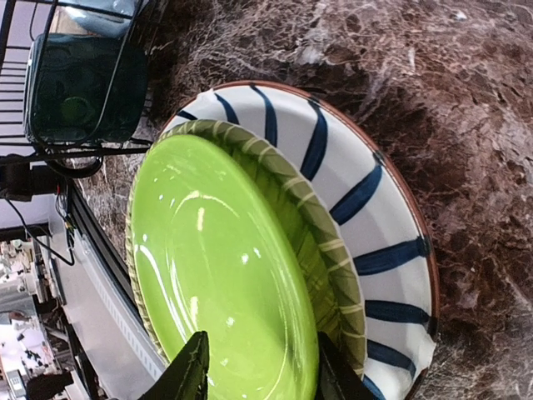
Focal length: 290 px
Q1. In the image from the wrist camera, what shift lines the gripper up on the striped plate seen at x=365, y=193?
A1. 3.7 centimetres right, 4.8 centimetres up.

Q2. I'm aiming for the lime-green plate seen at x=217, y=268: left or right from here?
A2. Left.

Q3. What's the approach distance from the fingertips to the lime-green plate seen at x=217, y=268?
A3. 5.0 centimetres.

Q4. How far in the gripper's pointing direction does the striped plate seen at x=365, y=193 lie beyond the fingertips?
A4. 2.7 centimetres.

